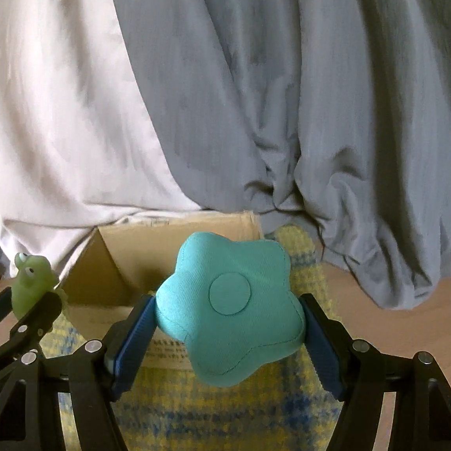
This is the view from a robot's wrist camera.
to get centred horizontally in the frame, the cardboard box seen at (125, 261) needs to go right.
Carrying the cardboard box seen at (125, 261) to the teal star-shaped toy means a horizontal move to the right in the frame.
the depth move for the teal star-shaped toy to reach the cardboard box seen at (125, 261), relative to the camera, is farther
